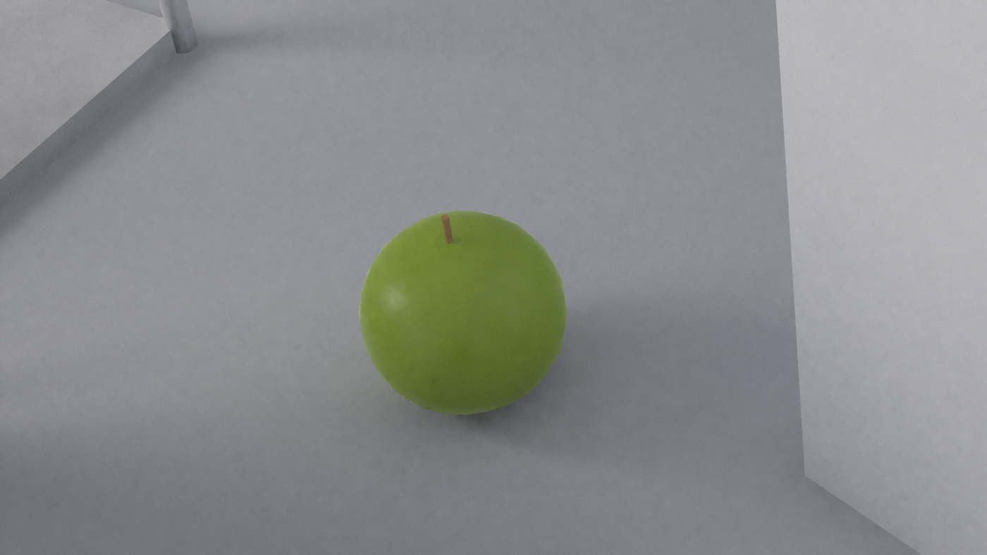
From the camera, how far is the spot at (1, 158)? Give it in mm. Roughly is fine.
893mm.
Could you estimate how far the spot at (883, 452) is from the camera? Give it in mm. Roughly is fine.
692mm.
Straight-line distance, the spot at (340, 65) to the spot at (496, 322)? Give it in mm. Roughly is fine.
226mm.
